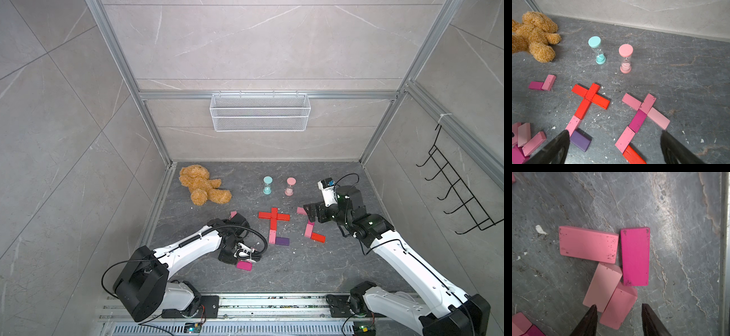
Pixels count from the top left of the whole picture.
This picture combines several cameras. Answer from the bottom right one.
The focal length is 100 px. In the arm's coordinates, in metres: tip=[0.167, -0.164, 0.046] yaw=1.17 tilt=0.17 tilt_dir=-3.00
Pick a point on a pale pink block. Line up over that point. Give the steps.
Pale pink block: pixel (602, 287)
Going straight down, the gripper lands at: (621, 293)
Error right in the picture: about -0.023 m
Error up in the picture: about 0.006 m
Picture right, in the arm's axes = (cos(yaw), sin(yaw)) = (cos(1.17), sin(1.17)) = (0.390, 0.921)
Picture up, in the arm's axes = (-sin(yaw), cos(yaw)) = (-0.921, 0.390)
Move = error right * picture right + error up * picture up = -0.023 * (0.390, 0.921) + 0.006 * (-0.921, 0.390) = (-0.014, -0.019) m
Target = tip + move = (0.167, -0.164) + (-0.014, -0.019) = (0.153, -0.183) m
Length of the move = sqrt((-0.014)^2 + (-0.019)^2) = 0.024 m
Lined up to begin with (within 0.02 m)? 0.024 >= 0.02, so no
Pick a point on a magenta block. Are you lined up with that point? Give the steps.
Magenta block: pixel (634, 257)
Going straight down, the gripper lands at: (621, 293)
Error right in the picture: about 0.014 m
Error up in the picture: about 0.045 m
Picture right, in the arm's axes = (cos(yaw), sin(yaw)) = (cos(1.17), sin(1.17)) = (0.390, 0.921)
Picture up, in the arm's axes = (-sin(yaw), cos(yaw)) = (-0.921, 0.390)
Move = error right * picture right + error up * picture up = 0.014 * (0.390, 0.921) + 0.045 * (-0.921, 0.390) = (-0.036, 0.030) m
Target = tip + move = (0.167, -0.164) + (-0.036, 0.030) = (0.131, -0.134) m
Length of the move = sqrt((-0.036)^2 + 0.030^2) = 0.047 m
Lined up (within 0.02 m)? 0.047 >= 0.02, so no
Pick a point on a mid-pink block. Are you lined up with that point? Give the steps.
Mid-pink block: pixel (616, 313)
Going straight down, the gripper lands at: (621, 293)
Error right in the picture: about -0.007 m
Error up in the picture: about -0.030 m
Picture right, in the arm's axes = (cos(yaw), sin(yaw)) = (cos(1.17), sin(1.17)) = (0.390, 0.921)
Picture up, in the arm's axes = (-sin(yaw), cos(yaw)) = (-0.921, 0.390)
Move = error right * picture right + error up * picture up = -0.007 * (0.390, 0.921) + (-0.030) * (-0.921, 0.390) = (0.025, -0.018) m
Target = tip + move = (0.167, -0.164) + (0.025, -0.018) = (0.192, -0.182) m
Length of the move = sqrt(0.025^2 + (-0.018)^2) = 0.031 m
Lined up (within 0.02 m)? 0.031 >= 0.02, so no
